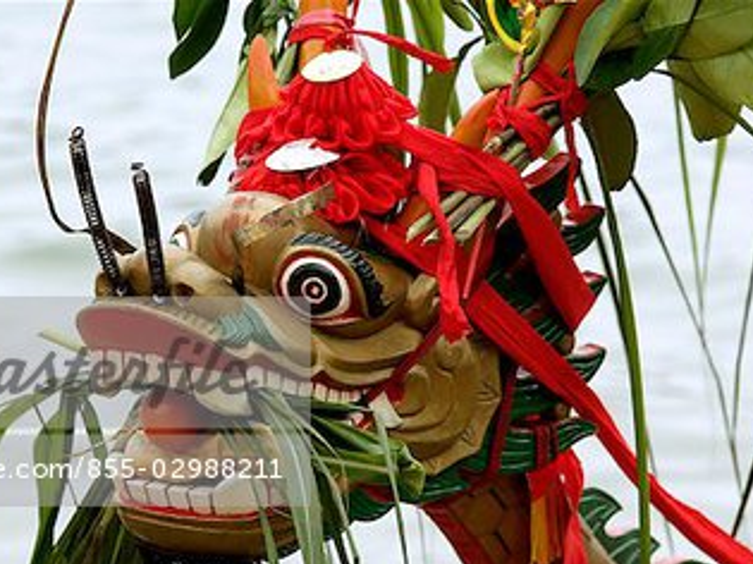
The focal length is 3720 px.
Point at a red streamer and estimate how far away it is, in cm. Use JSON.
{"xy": [347, 32], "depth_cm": 395.8}
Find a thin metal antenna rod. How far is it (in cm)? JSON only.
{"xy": [94, 213], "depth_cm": 364.0}
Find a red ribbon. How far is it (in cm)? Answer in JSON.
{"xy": [663, 500], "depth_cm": 413.7}
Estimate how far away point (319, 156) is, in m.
3.788
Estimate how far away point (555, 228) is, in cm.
388.2
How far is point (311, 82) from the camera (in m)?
3.838
